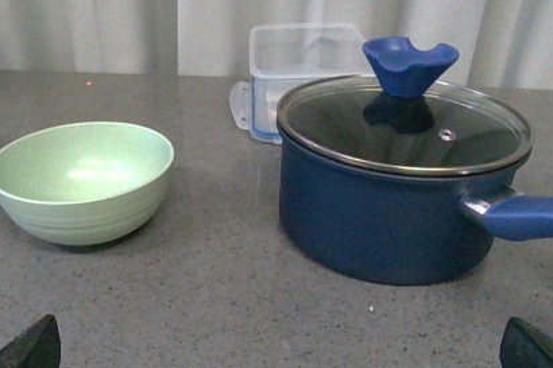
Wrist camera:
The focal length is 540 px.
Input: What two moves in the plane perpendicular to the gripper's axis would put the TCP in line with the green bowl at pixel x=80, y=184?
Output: 5.0 in to the left; 5.2 in down.
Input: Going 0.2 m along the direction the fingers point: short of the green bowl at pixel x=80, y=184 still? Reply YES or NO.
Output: YES.
